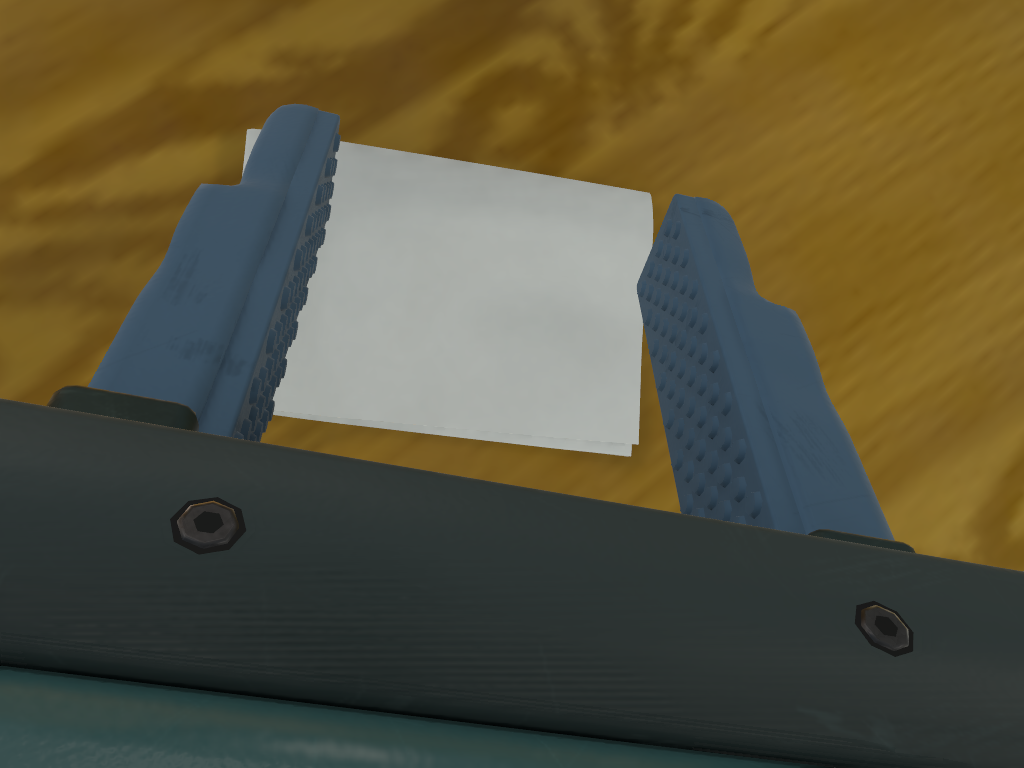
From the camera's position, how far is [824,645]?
6.5 cm

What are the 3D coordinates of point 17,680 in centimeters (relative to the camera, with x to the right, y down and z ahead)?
(-2.7, 1.6, 4.9)

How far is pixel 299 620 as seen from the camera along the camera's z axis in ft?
0.18

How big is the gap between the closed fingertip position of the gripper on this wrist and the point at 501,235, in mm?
72

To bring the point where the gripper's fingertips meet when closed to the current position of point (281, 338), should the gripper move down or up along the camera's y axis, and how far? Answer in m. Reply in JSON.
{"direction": "down", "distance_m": 0.024}

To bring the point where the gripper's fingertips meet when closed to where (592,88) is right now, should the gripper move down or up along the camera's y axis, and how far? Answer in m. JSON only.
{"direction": "up", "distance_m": 0.050}

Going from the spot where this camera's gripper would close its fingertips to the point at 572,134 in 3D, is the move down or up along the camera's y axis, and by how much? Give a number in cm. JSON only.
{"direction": "up", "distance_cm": 3.6}

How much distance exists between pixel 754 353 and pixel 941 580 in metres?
0.05

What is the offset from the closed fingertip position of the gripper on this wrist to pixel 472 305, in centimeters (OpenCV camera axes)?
(-0.8, 1.1, 7.1)

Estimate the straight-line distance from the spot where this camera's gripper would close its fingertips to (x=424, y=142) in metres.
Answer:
0.09

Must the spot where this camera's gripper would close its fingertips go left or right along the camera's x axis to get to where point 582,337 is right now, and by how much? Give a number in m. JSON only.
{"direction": "right", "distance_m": 0.020}

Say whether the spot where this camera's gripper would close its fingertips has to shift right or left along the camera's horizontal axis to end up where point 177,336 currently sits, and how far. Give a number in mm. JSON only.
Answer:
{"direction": "left", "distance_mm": 32}

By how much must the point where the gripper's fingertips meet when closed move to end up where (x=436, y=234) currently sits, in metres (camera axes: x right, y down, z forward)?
(-0.016, -0.007, 0.068)

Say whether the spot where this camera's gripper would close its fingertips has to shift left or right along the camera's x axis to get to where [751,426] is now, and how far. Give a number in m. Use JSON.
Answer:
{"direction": "right", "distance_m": 0.031}

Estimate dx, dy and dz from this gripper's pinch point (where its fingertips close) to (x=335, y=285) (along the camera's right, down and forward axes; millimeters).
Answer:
(-40, 7, 62)

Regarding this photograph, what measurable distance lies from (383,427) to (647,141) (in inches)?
4.15

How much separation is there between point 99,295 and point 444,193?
0.280ft

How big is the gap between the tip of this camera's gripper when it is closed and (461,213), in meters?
0.07

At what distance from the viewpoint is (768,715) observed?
0.06 meters

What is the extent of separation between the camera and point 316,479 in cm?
6.4
